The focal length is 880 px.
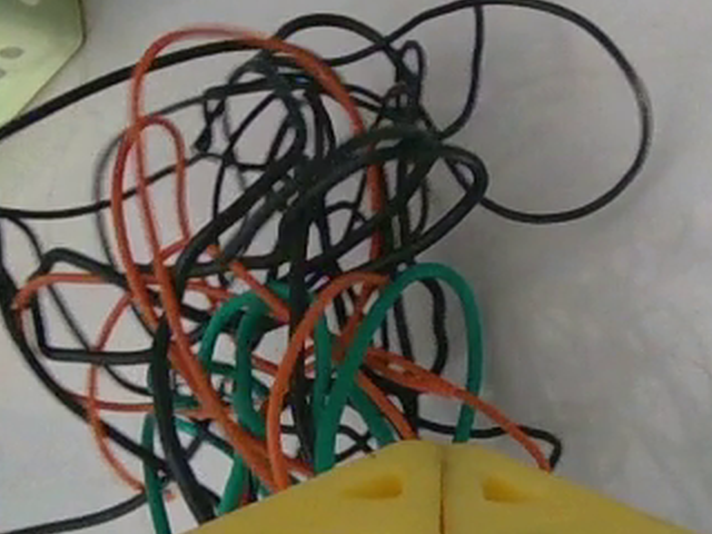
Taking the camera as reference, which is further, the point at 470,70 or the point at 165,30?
the point at 165,30

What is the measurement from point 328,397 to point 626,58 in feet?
0.282

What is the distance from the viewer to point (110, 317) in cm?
28.0

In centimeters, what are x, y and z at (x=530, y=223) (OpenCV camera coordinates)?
(3.7, -0.9, 18.0)

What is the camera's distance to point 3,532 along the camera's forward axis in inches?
13.74

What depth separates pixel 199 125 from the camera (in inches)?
10.60

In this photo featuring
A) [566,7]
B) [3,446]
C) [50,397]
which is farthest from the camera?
[3,446]

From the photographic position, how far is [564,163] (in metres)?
0.175

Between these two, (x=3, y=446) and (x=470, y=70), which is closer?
(x=470, y=70)

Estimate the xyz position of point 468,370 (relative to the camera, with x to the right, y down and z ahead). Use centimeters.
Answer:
(2.2, 2.0, 17.3)

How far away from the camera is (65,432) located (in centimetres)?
31.9

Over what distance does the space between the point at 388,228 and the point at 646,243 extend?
0.049 meters

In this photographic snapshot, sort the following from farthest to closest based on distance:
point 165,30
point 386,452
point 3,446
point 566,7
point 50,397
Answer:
1. point 3,446
2. point 50,397
3. point 165,30
4. point 566,7
5. point 386,452

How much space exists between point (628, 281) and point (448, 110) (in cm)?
6.0

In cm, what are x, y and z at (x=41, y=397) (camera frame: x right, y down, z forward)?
(-11.4, 4.6, 33.5)

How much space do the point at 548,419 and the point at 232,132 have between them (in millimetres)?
125

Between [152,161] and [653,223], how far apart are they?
18.0cm

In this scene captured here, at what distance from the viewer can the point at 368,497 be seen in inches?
3.22

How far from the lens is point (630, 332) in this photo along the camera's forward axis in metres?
0.163

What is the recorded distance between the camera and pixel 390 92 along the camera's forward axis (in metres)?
0.196

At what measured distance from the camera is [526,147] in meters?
0.182

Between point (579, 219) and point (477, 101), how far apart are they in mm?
38
